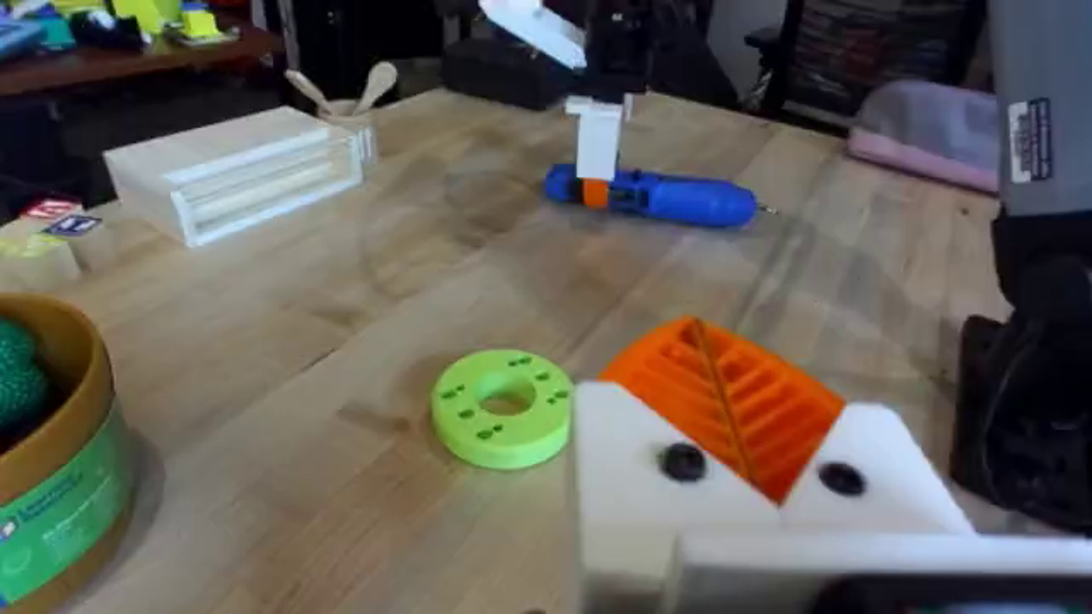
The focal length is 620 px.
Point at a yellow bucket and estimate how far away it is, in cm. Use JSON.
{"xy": [50, 495], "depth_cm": 25.2}
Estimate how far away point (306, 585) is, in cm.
30.2
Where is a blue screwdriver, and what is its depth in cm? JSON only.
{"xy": [664, 195], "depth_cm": 60.7}
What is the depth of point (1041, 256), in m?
0.337
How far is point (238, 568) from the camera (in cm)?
30.6
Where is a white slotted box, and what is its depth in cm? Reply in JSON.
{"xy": [239, 171], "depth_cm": 56.4}
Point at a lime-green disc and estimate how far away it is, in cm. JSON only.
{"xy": [500, 406], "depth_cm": 39.8}
